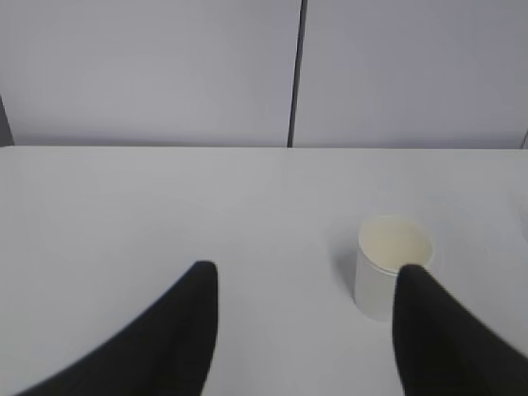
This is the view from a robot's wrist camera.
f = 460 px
Prompt: Sideways move to line up with the paper cup @ (392, 242), please. Reply in plain English.
Response: Best guess: 8.6 cm to the right.

Prompt: how far ahead of the gripper tips is the paper cup @ (392, 242) along its axis
Reply in plain English.
Response: Around 31.3 cm to go.

